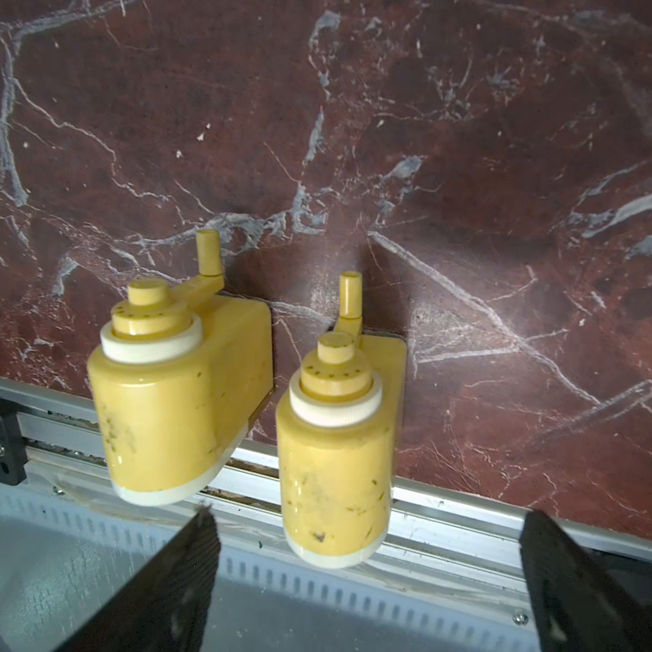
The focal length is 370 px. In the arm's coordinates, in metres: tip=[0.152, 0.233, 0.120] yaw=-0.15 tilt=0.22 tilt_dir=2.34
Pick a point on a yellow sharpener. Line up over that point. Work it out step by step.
Yellow sharpener: at (178, 368)
Spot straight below the gripper: (389, 428)
Gap right in the image ≈ -0.080 m
Gap up in the image ≈ 0.017 m
Image right, in the arm's axes = (cos(yaw), sin(yaw)) = (cos(-0.15), sin(-0.15)) = (0.989, -0.149)
Image up, in the arm's axes = (-sin(yaw), cos(yaw)) = (0.149, 0.989)
Move = gap right × image right + gap up × image up = -0.080 × (0.989, -0.149) + 0.017 × (0.149, 0.989) = (-0.077, 0.029) m
Goal = tip + move = (0.152, 0.233) + (-0.077, 0.029) = (0.075, 0.262) m
Length of the move = √((-0.077)² + 0.029²) = 0.082 m
Already lined up (within 0.02 m)? 0.082 ≥ 0.02, so no
